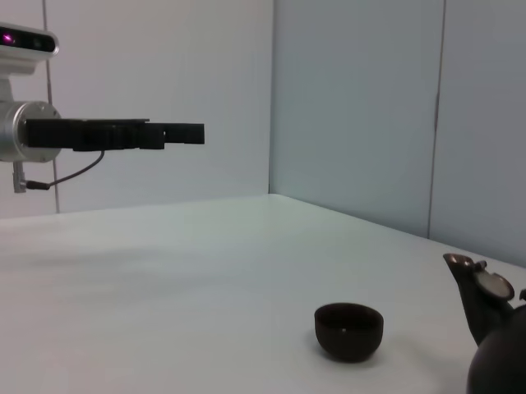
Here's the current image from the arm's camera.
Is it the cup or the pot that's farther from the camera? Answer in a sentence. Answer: The cup is the more distant one.
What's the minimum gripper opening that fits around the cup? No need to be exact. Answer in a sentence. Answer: I'd estimate 0.05 meters.
